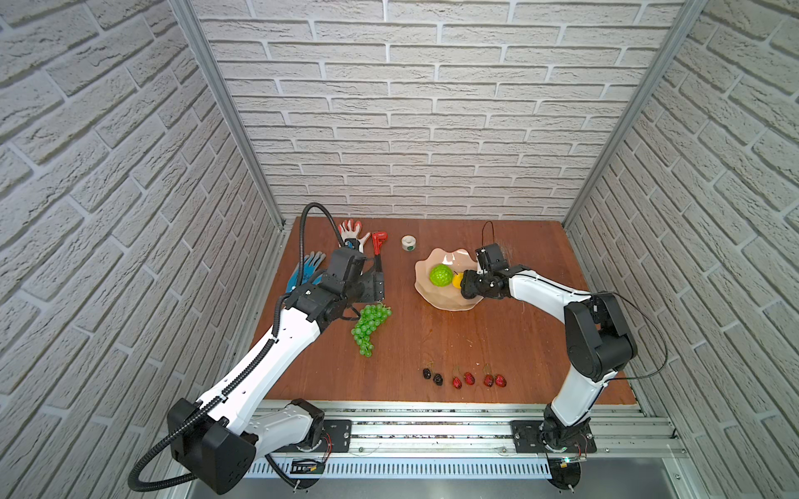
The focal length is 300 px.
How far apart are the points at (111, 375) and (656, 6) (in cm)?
143.2
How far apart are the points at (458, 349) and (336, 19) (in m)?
0.94
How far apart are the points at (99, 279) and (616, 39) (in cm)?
126.9
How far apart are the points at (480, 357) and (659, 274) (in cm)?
53.8
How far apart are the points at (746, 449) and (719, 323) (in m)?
0.25
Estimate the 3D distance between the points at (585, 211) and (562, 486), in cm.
91.7
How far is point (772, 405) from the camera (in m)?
0.56
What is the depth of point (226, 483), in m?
0.41
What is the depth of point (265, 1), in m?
0.72
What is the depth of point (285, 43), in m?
0.79
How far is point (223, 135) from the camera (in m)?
0.91
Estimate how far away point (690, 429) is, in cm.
73.2
